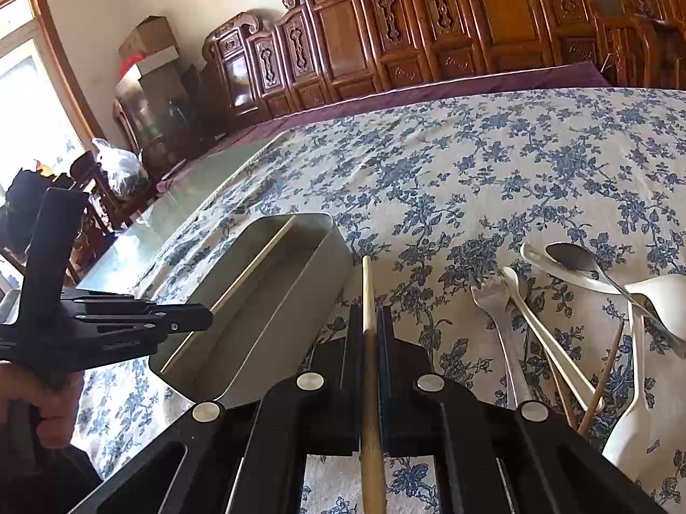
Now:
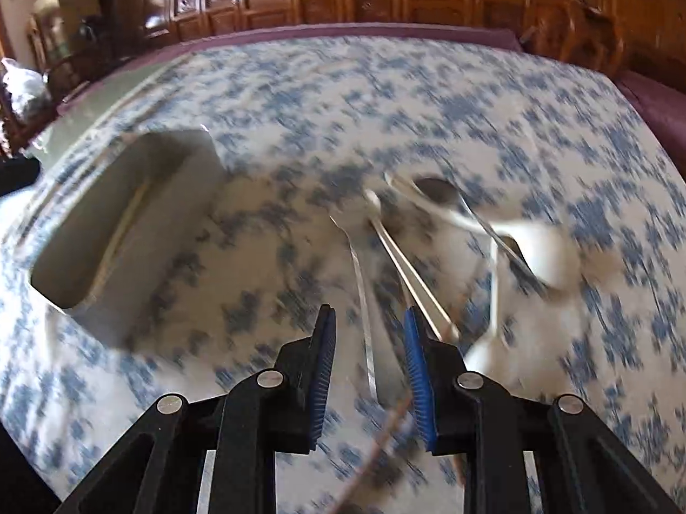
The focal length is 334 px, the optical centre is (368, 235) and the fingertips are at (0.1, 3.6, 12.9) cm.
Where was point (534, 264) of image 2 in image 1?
[667, 319]
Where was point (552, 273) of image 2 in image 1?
[684, 326]
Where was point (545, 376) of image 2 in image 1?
[681, 434]
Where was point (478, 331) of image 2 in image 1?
[621, 398]
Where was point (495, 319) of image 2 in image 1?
[638, 384]
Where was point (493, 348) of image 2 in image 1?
[637, 415]
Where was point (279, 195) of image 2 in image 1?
[412, 276]
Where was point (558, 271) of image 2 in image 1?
out of view
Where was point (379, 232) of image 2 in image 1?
[520, 308]
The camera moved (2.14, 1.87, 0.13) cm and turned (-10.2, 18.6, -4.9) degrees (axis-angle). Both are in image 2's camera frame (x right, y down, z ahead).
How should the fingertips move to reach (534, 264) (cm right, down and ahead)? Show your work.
Match in image 1: (667, 319)
Lens distortion: too large to triangulate
Depth: about 21.0 cm
Right of the camera: about 11.5 cm
Down from the camera: about 2.0 cm
From the fingertips = (right, down, depth) - fingertips = (11.5, 2.0, 21.0) - (0.1, 3.6, 12.9) = (11.4, -1.6, 8.1) cm
If I closed now, would that point be between the fingertips? no
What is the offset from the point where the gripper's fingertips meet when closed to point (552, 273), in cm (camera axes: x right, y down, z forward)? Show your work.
Match in image 1: (684, 326)
Lens distortion: too large to triangulate
Depth: about 20.5 cm
Right of the camera: about 12.7 cm
Down from the camera: about 2.7 cm
From the fingertips = (right, down, depth) - fingertips = (12.7, 2.7, 20.5) - (0.1, 3.6, 12.9) = (12.6, -0.9, 7.6) cm
If I closed now, would that point be between the fingertips? no
